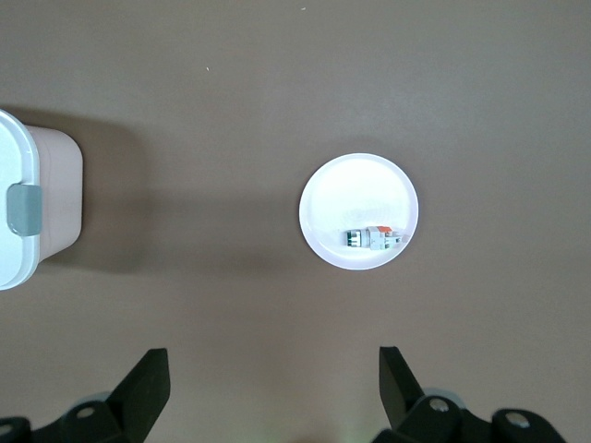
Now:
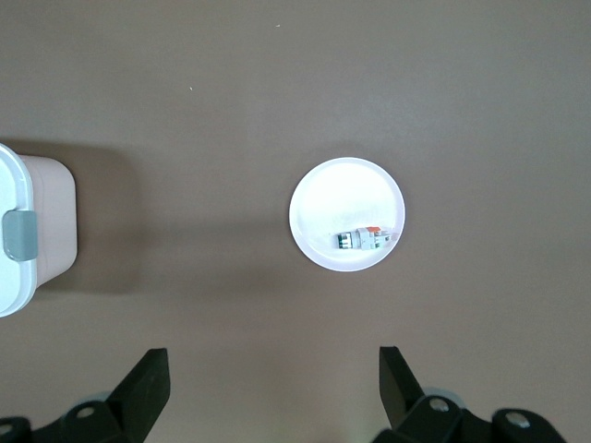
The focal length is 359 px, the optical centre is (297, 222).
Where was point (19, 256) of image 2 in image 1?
[23, 230]
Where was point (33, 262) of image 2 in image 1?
[36, 238]
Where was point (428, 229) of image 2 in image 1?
[440, 233]
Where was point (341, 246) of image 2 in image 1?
[349, 244]
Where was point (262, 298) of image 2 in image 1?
[265, 289]
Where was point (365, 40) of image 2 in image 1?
[393, 30]
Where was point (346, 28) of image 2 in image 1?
[375, 16]
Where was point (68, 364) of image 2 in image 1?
[67, 338]
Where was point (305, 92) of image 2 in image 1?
[326, 81]
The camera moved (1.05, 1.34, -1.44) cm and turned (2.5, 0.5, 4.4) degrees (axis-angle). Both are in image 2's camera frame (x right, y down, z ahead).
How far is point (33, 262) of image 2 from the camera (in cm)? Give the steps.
Same point in image 1: (36, 238)
Lens distortion: small
Without the rotation = (36, 238) rotated by (-2.5, -0.5, -4.4) degrees = (33, 274)
Shift in y = 274 - 262 = 12 px
Pixels from centre = 274 - 222 = 52 px
Depth = (focal length * move down - pixels from centre * move ahead) / shift = (359 * 1.34 - 52 * (-1.44)) / 12 = (481.06 - (-74.88)) / 12 = 555.94 / 12 = 46.3 cm
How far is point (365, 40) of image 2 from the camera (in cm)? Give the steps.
Same point in image 1: (393, 30)
Lens distortion: small
Without the rotation = (393, 30) rotated by (-2.5, -0.5, -4.4) degrees = (374, 44)
Shift in x = 374 - 365 = 9 px, too small to triangulate
Depth by eye ~ 54.9 cm
